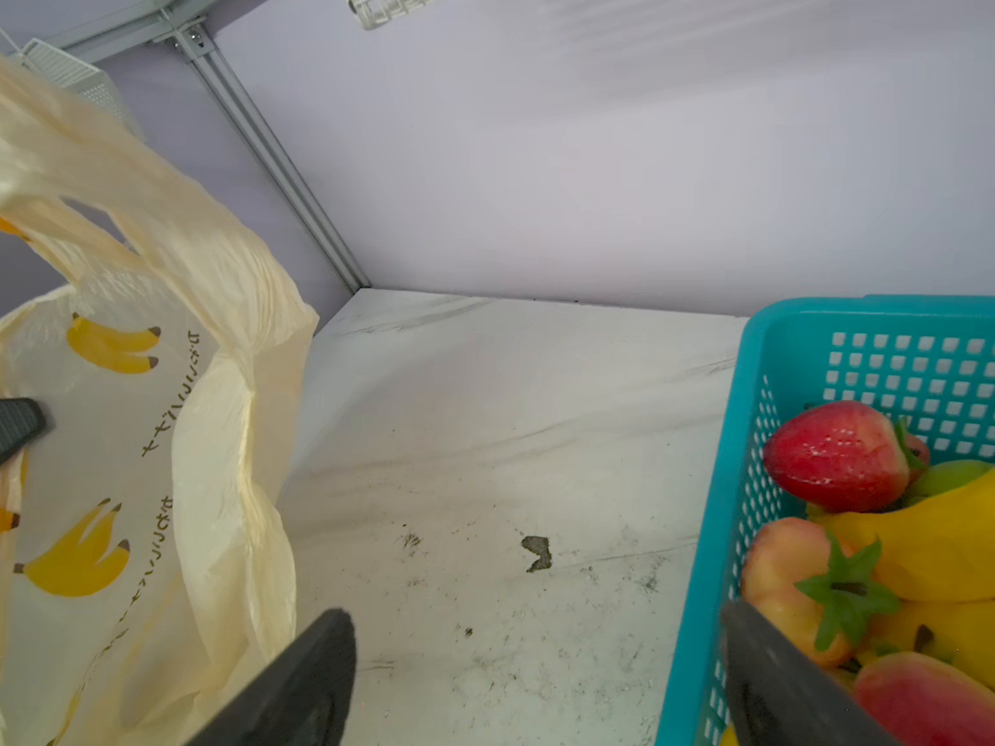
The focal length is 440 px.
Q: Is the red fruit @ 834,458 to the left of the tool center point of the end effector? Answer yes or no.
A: No.
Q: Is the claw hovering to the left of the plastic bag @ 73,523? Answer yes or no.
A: No.
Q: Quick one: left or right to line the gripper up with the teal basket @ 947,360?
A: Right.
